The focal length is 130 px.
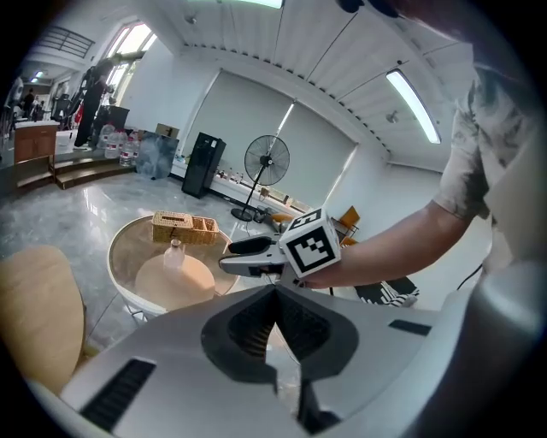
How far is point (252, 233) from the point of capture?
2.082 metres

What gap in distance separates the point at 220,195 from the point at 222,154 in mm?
933

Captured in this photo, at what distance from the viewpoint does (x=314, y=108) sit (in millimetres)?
2360

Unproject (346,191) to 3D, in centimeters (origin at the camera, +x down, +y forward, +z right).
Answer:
(-72.9, 314.2, 193.3)

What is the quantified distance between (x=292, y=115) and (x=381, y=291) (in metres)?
3.880

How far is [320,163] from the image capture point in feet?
9.659

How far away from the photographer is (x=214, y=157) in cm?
207.5

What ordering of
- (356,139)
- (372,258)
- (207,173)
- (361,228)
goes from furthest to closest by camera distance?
(361,228), (356,139), (207,173), (372,258)

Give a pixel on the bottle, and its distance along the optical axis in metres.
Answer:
(174,251), 0.412 metres

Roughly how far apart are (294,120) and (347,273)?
10.838ft

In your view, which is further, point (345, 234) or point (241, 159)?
point (345, 234)

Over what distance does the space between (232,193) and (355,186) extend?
317.2 centimetres

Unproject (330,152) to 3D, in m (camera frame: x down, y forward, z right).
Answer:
(-1.636, 2.858, 1.398)

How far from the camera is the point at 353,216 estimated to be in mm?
3296

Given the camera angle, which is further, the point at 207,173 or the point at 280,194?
the point at 280,194

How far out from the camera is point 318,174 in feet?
9.989

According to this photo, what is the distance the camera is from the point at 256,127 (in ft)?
8.130

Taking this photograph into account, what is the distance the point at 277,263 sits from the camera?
177 mm
